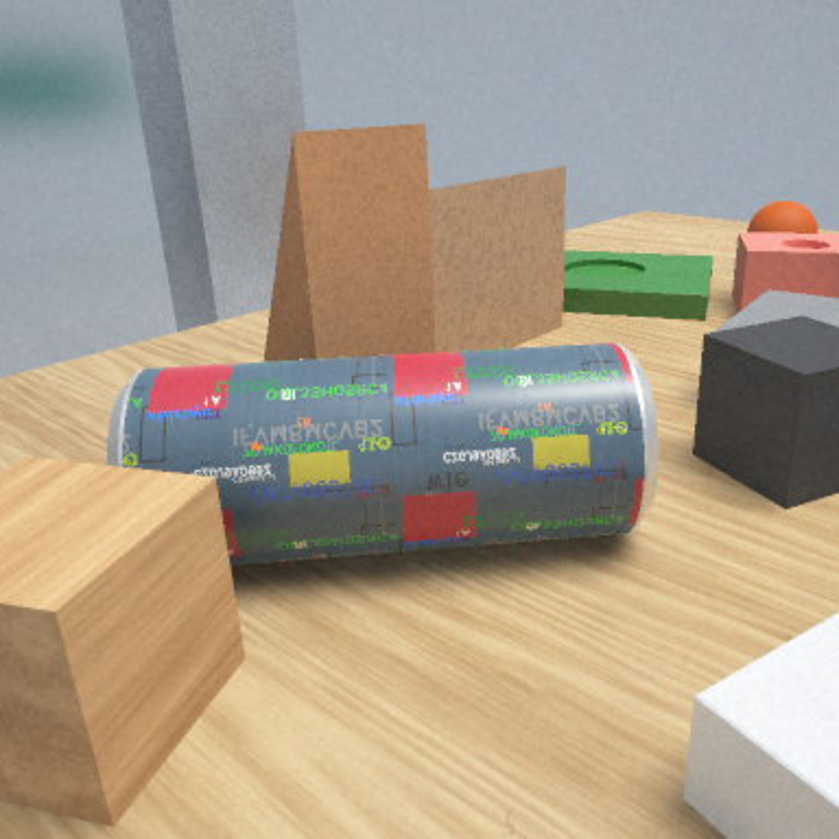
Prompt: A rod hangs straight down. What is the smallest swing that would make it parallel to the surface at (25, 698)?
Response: around 0°

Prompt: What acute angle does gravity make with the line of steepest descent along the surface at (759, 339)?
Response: around 90°

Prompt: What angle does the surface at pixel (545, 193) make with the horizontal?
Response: around 90°

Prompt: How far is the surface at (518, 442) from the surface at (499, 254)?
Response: around 18.1 cm

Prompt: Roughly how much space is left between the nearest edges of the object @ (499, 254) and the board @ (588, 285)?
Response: around 1.8 cm

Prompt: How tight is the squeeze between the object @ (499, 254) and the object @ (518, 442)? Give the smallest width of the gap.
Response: around 9.9 cm

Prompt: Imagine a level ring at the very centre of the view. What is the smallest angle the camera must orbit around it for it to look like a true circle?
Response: around 67°

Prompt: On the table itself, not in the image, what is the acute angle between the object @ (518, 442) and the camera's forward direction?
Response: around 89°

